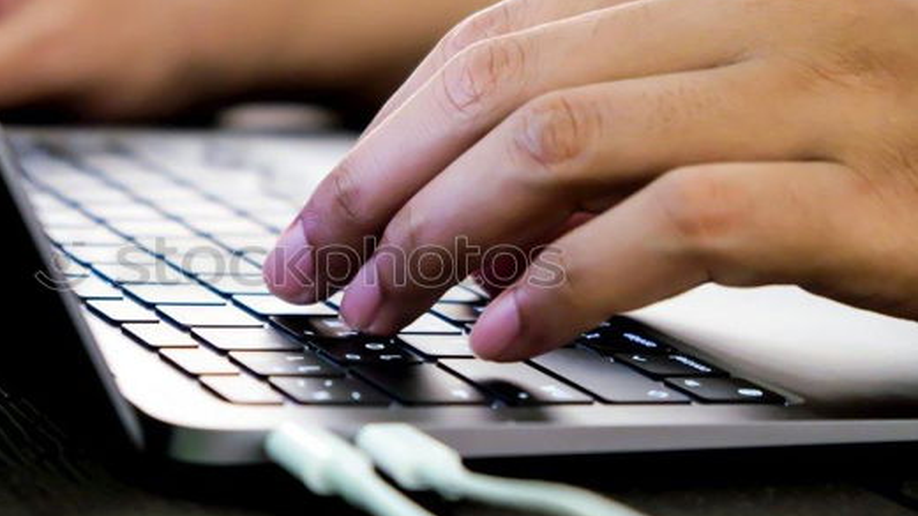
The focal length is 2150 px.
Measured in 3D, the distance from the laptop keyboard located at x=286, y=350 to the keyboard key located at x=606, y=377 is 0.06 m.
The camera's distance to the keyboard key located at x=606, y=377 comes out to 0.42 m.
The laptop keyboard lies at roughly 0.42 m from the camera.
